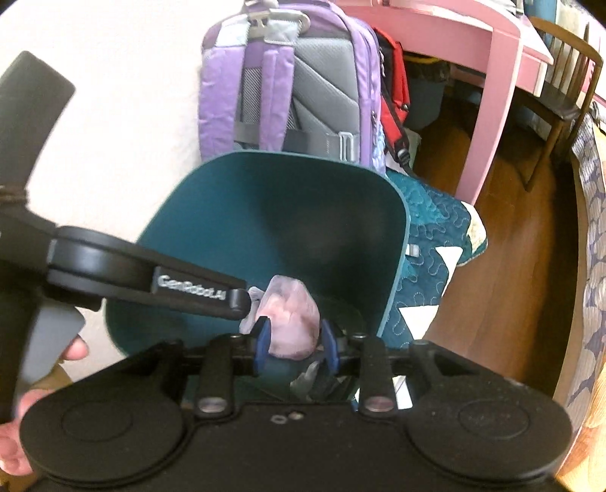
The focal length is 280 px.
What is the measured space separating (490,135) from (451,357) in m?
0.556

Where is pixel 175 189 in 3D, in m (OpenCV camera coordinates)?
(-0.120, -0.067, 0.250)

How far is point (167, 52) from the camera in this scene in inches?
13.53

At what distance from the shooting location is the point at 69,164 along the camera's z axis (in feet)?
1.022

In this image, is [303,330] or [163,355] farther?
[303,330]

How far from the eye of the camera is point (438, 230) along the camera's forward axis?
1.610 ft

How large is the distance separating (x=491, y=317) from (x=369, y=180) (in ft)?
2.557

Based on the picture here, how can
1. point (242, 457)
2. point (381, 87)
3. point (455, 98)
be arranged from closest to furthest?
point (242, 457) < point (381, 87) < point (455, 98)

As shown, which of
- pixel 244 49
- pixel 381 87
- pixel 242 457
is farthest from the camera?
pixel 381 87

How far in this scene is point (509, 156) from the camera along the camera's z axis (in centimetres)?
102.9

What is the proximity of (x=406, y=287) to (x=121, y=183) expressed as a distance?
52.5 cm

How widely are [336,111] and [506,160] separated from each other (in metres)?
1.209

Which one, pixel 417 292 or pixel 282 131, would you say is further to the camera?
pixel 417 292

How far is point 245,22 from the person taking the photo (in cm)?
28.4

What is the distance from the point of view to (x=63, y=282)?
0.065 meters

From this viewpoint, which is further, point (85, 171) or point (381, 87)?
point (381, 87)

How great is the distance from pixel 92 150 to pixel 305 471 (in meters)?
0.490

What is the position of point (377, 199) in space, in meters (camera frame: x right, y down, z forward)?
(0.068, -0.050, 0.234)

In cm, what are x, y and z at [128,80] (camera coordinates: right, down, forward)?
(-27.2, -28.5, 32.2)

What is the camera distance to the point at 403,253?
0.563ft

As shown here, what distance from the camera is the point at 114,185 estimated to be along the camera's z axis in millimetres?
400

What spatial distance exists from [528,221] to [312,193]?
108.4 cm

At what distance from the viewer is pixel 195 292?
105mm
